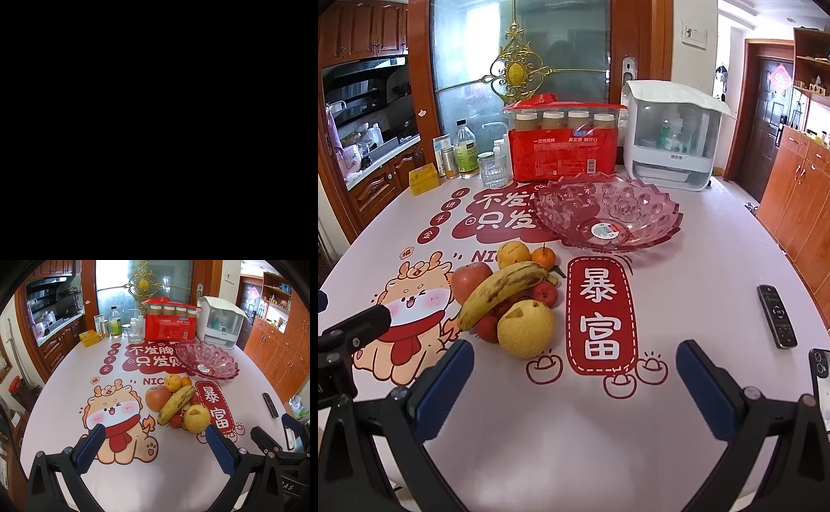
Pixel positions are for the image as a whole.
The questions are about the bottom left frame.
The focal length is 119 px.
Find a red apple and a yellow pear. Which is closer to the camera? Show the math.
Red apple: pixel (157, 398), depth ≈ 29.3 cm
Yellow pear: pixel (196, 419), depth ≈ 25.3 cm
Compare the depths: 25.3 < 29.3
Answer: yellow pear
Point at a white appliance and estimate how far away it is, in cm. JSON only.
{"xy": [220, 322], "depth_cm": 51.4}
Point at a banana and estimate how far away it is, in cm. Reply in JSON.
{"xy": [176, 404], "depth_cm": 27.5}
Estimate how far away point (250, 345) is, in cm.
156.0
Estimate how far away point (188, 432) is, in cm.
28.3
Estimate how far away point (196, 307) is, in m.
0.501
